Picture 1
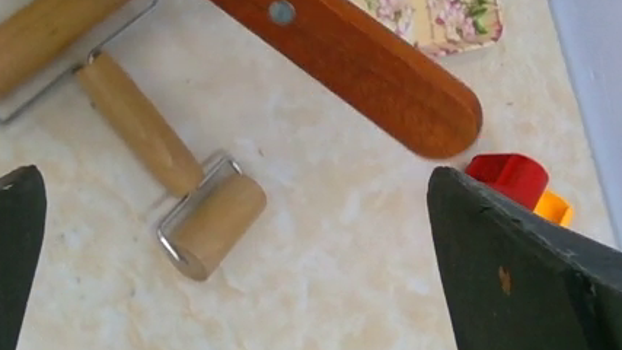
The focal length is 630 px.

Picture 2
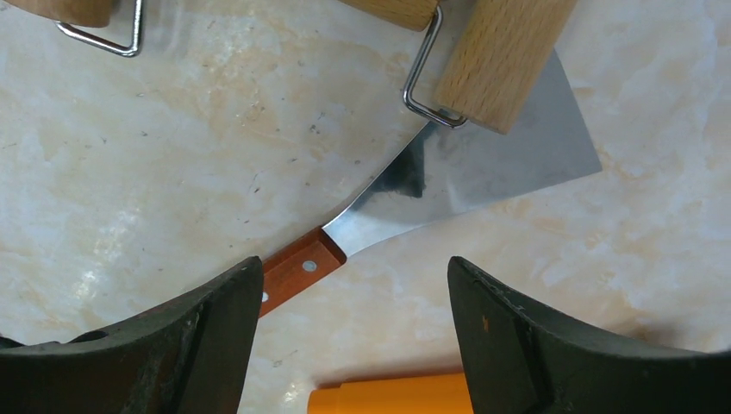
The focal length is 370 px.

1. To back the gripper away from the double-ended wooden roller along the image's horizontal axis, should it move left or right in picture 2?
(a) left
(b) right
a
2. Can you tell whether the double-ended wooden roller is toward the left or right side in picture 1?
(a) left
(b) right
a
